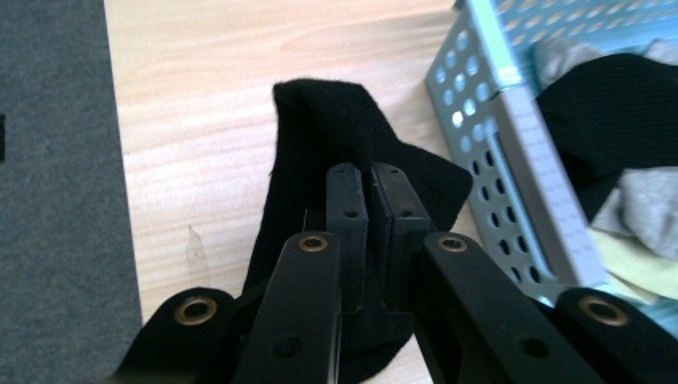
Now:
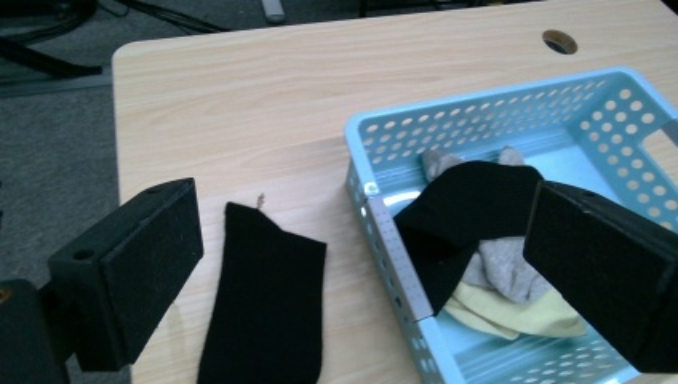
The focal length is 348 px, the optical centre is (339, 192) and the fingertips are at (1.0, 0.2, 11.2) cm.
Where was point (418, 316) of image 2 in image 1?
[585, 280]
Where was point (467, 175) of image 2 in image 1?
[610, 74]
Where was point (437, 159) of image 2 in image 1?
[563, 50]
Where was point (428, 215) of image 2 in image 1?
[565, 127]
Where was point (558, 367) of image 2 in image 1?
out of view
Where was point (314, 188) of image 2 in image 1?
[382, 84]
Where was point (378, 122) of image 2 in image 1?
out of view
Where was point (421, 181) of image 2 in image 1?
[532, 83]
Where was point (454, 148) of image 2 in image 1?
[581, 37]
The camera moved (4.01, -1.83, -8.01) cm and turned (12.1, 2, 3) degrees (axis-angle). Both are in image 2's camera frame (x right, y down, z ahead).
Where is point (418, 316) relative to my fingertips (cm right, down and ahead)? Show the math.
Match in image 1: (585, 280)
Lens distortion: small
With the camera's turn undone = (585, 280) rotated by (-12.1, -2, -3) degrees = (591, 347)
Disparity in x = 591 - 418 = 173 px
Pixels from centre = 591 - 339 = 252 px
Depth = (focal length * move right - pixels from centre * move ahead) / disparity = (348 * 4.01 - 252 * (-8.01)) / 173 = (1395.48 - (-2018.52)) / 173 = 3414 / 173 = 19.7 cm
Right of the camera = (x - centre x) * depth / focal length = (418 - 339) * 19.7 / 348 = 4.5 cm
Down from the camera = (y - centre y) * depth / focal length = (316 - 192) * 19.7 / 348 = 7.0 cm
Offset = (right, down, depth) - fingertips = (4.5, 7.0, 19.7) - (1.0, 0.2, 11.2) = (3.5, 6.8, 8.5) cm
Between the fingers? no
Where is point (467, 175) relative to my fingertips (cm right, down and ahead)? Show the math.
Match in image 1: (610, 74)
Lens distortion: small
With the camera's turn undone = (610, 74) rotated by (-12.1, -2, -3) degrees = (574, 141)
Disparity in x = 574 - 467 = 107 px
Pixels from centre = 574 - 339 = 235 px
Depth = (focal length * move right - pixels from centre * move ahead) / disparity = (348 * 4.01 - 235 * (-8.01)) / 107 = (1395.48 - (-1882.35)) / 107 = 3277.83 / 107 = 30.6 cm
Right of the camera = (x - centre x) * depth / focal length = (467 - 339) * 30.6 / 348 = 11.3 cm
Down from the camera = (y - centre y) * depth / focal length = (175 - 192) * 30.6 / 348 = -1.5 cm
Offset = (right, down, depth) - fingertips = (11.3, -1.5, 30.6) - (1.0, 0.2, 11.2) = (10.3, -1.7, 19.4) cm
Between the fingers? no
